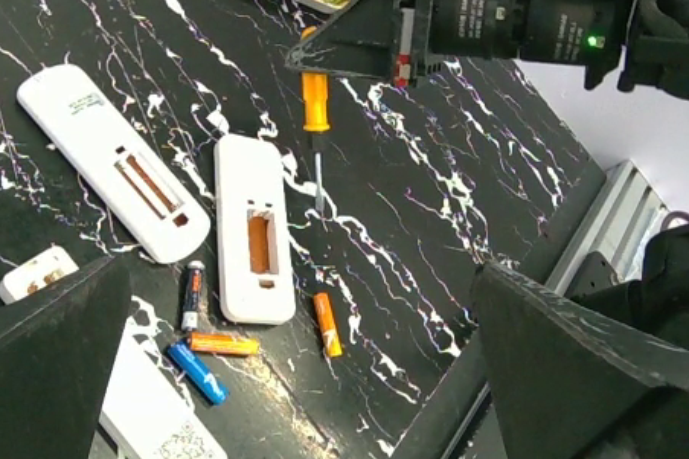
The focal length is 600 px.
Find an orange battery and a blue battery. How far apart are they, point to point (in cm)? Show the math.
Orange battery: at (201, 343), depth ≈ 34.8 cm
Blue battery: at (205, 381), depth ≈ 33.8 cm
Offset across the image ≈ 2.0 cm
Depth offset = 34.8 - 33.8 = 1.0 cm
Total distance = √(offset across the image² + depth offset²) = √(2.0² + 1.0²) = 2.2 cm
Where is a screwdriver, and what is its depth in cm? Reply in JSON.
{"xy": [313, 81], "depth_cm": 42.4}
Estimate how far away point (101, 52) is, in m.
0.41
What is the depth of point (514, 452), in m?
0.12
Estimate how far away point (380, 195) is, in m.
0.49
